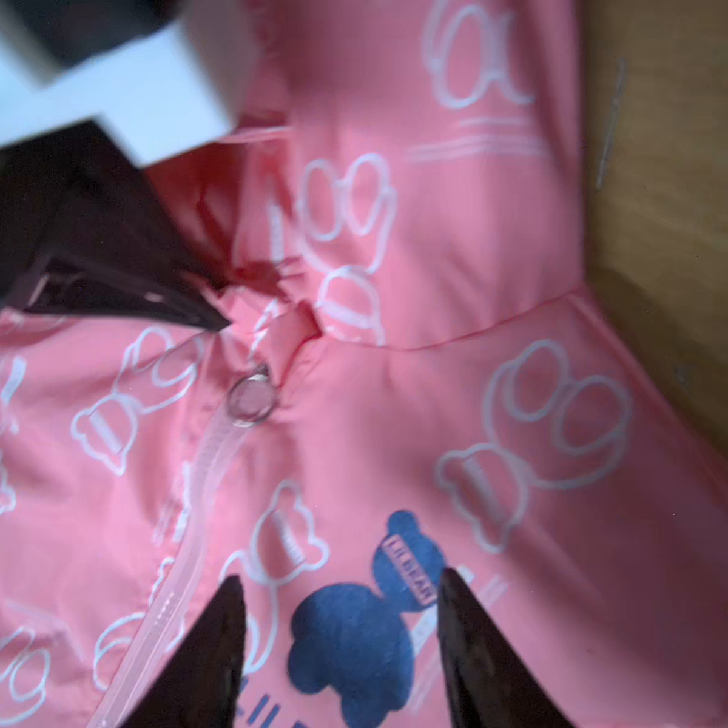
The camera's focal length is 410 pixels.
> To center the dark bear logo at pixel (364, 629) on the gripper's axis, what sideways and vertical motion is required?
Shift 1.3 cm to the right and 5.8 cm down.
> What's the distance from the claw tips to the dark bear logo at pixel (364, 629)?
6.6 cm from the fingertips.
